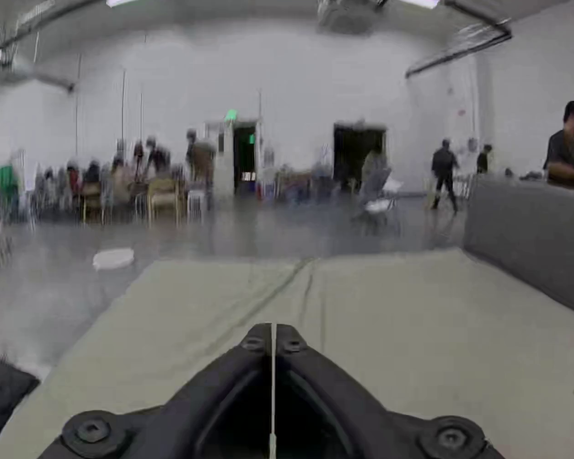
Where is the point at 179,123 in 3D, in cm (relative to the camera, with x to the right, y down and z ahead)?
(-298.5, -293.3, 645.8)

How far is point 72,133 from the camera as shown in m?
6.07

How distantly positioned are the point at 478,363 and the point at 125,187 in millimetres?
5447

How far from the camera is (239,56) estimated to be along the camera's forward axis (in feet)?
19.98

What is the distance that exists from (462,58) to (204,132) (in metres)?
8.20

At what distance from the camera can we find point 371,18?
9.693 ft

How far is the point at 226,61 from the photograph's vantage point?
609.5 cm

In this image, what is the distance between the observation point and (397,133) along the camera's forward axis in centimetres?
699.6

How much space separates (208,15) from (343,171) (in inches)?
235.44

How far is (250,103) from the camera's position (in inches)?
255.76

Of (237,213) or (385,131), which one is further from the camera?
(385,131)

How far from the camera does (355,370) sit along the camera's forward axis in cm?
67.8

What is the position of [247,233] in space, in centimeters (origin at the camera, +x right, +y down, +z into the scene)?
(-63.7, 6.5, 414.5)

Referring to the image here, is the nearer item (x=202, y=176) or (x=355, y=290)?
(x=355, y=290)

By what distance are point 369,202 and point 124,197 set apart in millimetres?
4517

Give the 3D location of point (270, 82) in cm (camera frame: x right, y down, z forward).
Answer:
(-41.7, -402.3, 637.7)

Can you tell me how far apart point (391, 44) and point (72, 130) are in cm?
1049.5

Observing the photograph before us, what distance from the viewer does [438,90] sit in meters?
6.66

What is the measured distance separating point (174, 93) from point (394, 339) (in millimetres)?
7703

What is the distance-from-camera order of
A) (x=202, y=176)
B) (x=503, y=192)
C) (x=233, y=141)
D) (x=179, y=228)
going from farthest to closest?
1. (x=233, y=141)
2. (x=202, y=176)
3. (x=179, y=228)
4. (x=503, y=192)

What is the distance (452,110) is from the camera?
22.295 ft

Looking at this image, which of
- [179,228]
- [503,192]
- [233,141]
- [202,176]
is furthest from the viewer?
[233,141]
